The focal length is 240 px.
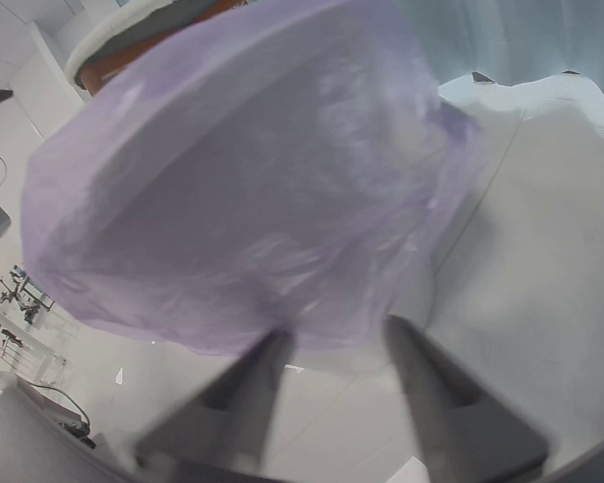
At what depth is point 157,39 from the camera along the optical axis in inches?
12.22

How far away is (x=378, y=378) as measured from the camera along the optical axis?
0.204m

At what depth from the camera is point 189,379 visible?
337 millimetres

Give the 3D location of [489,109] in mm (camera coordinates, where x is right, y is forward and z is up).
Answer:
(350, 319, 242)

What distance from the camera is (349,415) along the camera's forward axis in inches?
7.78

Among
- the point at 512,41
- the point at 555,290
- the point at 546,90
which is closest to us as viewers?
the point at 555,290

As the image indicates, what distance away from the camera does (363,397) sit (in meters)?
0.201

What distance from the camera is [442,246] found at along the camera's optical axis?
9.59 inches

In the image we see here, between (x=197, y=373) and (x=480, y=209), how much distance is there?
45.5 cm

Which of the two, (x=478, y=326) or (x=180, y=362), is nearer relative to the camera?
(x=478, y=326)

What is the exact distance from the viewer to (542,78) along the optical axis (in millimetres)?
227

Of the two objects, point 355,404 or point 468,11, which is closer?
point 355,404

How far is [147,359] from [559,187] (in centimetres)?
73.2

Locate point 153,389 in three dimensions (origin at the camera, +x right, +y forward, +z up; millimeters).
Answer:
(-268, 367, -266)

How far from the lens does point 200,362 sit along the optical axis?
1.147 ft

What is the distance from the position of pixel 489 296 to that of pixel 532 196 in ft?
0.466

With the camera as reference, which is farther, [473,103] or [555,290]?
[473,103]

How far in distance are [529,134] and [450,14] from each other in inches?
11.56

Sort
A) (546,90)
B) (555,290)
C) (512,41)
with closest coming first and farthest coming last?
(555,290)
(512,41)
(546,90)

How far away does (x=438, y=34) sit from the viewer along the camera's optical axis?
315mm

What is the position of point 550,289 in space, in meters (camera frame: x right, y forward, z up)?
(0.220, 0.145, -0.054)

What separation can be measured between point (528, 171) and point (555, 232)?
0.342ft

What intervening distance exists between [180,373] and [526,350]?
454mm
